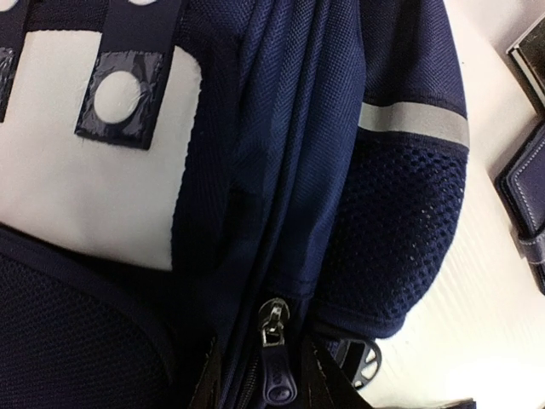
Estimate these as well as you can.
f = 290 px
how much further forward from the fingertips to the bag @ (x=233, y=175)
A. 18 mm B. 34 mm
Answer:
A
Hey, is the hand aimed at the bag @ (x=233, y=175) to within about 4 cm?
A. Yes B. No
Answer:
B
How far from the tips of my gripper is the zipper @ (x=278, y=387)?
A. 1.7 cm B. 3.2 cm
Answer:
A
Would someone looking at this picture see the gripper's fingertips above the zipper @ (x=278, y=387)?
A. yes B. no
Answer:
A
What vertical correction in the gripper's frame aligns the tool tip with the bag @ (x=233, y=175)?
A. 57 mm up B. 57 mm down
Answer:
A
